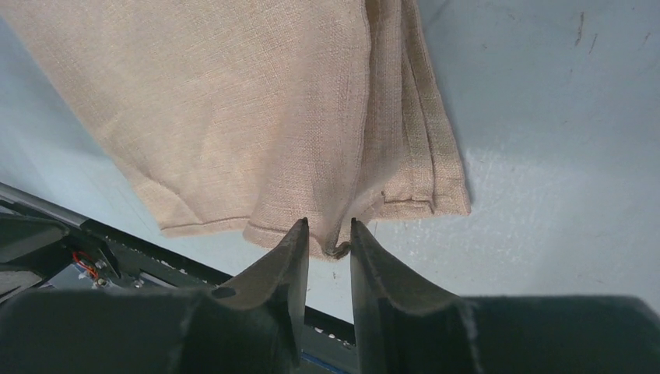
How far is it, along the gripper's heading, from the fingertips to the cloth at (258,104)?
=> The approach-axis offset between the TCP and the cloth is 0.070 m.
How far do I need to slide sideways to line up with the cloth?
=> The sideways correction needed to align the end effector with the cloth is 0.039 m left.
